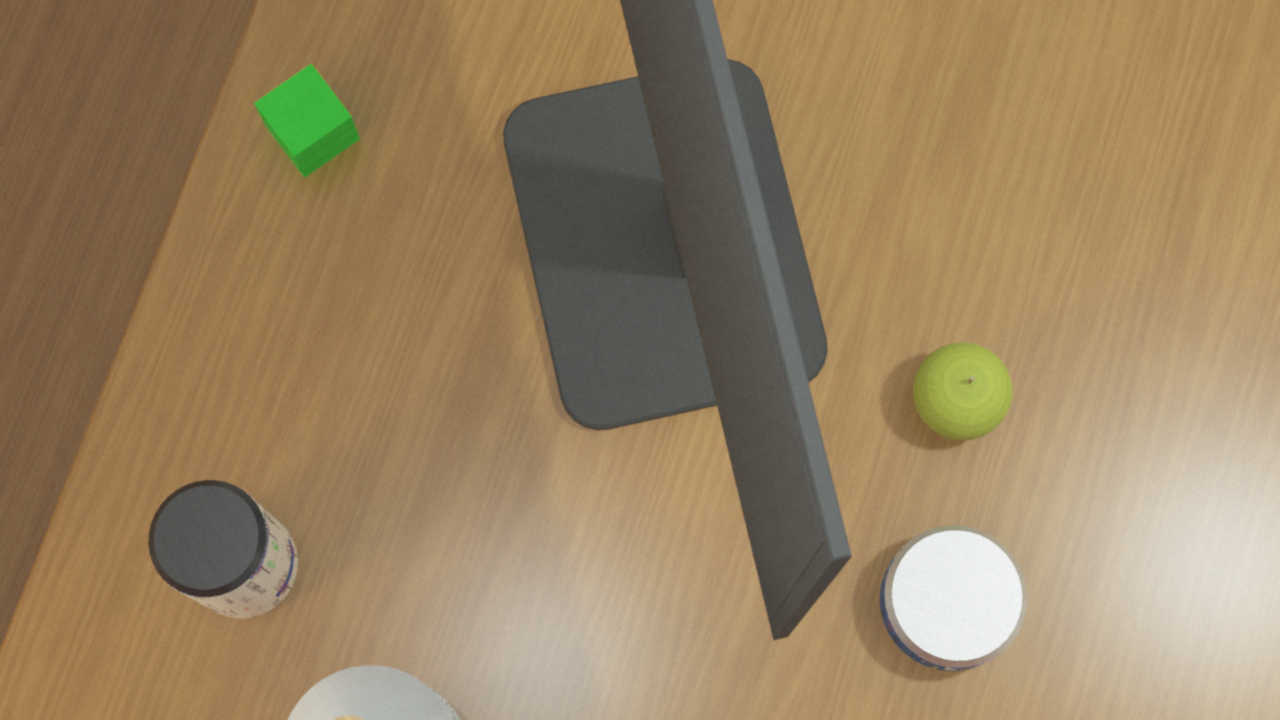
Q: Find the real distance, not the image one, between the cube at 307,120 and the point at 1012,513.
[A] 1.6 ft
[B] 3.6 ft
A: A
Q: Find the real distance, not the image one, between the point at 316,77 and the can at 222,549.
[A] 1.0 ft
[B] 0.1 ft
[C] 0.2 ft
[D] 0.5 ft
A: A
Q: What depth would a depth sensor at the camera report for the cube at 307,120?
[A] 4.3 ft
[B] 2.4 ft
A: A
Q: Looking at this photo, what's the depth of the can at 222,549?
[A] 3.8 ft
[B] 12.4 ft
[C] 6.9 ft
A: A
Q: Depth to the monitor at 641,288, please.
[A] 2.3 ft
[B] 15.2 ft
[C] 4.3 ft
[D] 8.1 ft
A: C
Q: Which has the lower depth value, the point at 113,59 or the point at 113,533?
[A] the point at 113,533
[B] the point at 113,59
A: A
